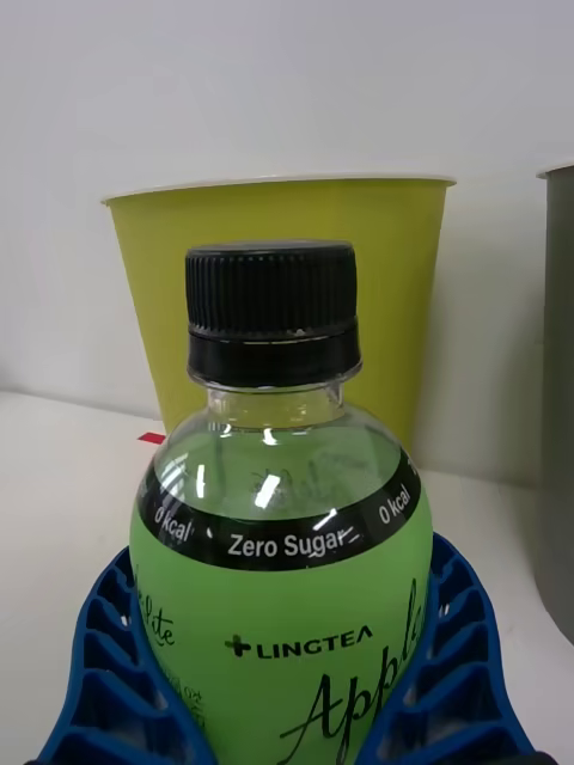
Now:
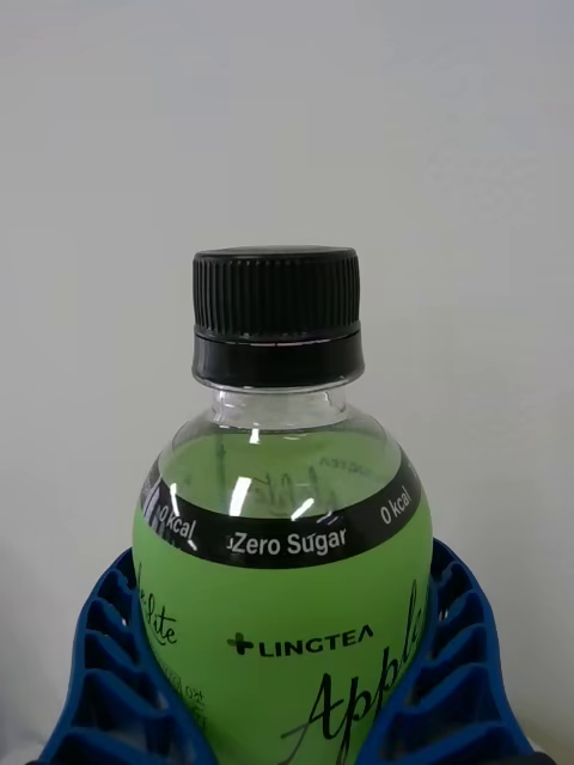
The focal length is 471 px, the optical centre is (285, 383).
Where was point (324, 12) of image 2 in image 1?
out of view
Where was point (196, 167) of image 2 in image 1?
out of view
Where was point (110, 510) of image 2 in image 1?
[112, 45]
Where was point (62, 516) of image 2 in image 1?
[55, 60]
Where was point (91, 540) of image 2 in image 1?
[82, 84]
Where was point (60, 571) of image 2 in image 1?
[37, 126]
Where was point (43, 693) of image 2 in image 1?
out of view
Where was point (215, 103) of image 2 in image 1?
out of view
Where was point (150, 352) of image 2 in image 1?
out of view
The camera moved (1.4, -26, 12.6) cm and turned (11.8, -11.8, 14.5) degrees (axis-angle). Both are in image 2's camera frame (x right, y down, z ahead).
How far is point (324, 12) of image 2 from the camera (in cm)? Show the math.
Match in image 1: out of view, so can't triangulate
Depth by eye ≈ 20.8 cm
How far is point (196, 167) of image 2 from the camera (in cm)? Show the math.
Match in image 1: out of view, so can't triangulate
Depth by eye ≈ 25.8 cm
